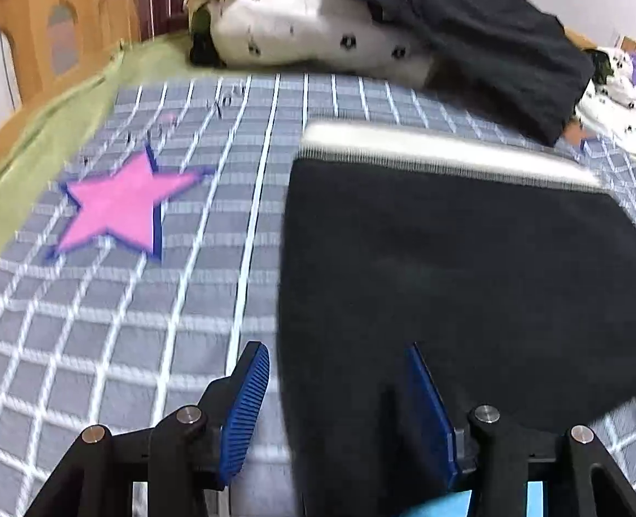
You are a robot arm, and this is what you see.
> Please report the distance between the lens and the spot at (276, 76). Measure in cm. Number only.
45.6
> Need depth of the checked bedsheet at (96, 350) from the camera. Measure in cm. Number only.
17.8
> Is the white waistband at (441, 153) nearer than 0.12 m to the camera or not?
no
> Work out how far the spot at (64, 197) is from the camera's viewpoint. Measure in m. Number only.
0.278
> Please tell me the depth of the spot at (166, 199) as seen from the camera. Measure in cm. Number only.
28.4
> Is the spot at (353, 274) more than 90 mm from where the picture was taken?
yes
